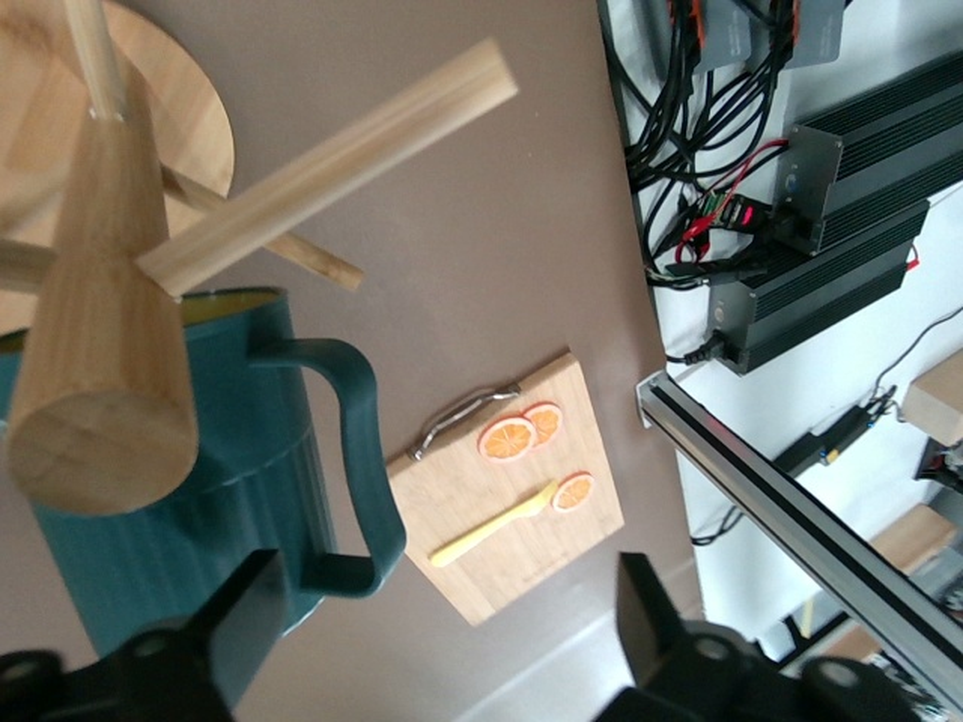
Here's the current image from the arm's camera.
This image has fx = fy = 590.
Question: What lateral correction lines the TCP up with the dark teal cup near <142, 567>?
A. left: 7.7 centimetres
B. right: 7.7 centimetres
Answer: A

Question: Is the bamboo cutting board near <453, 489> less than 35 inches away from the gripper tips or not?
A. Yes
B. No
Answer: A

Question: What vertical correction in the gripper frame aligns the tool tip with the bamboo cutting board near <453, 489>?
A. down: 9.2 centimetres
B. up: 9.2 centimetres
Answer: A

